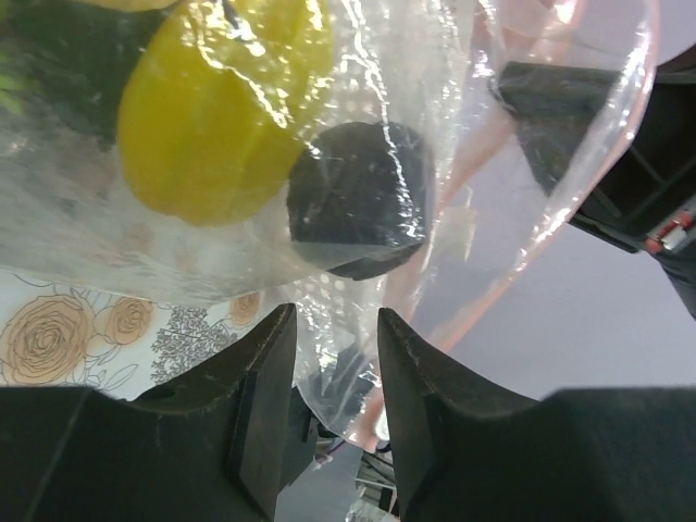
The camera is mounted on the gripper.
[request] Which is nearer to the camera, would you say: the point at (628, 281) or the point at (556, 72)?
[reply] the point at (556, 72)
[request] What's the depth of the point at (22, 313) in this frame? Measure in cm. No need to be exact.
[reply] about 16 centimeters
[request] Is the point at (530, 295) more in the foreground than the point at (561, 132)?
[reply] no
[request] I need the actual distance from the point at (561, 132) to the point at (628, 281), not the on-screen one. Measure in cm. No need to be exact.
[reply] about 64 centimeters
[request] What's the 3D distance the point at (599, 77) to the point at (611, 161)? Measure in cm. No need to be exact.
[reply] about 3 centimeters
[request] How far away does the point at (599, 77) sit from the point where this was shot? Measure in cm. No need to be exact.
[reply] about 16 centimeters
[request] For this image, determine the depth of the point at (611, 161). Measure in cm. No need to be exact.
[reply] about 17 centimeters
